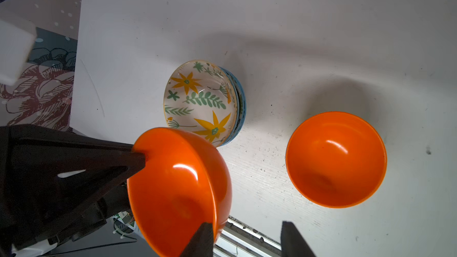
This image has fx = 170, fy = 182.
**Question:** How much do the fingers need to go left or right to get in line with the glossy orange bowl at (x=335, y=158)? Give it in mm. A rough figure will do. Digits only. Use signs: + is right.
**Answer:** 131

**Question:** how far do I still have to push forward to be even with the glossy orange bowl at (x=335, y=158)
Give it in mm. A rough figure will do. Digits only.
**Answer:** 152

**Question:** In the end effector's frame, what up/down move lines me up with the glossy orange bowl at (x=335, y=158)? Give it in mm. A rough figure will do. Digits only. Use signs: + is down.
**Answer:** 58

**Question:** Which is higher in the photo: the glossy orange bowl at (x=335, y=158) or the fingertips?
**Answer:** the glossy orange bowl at (x=335, y=158)

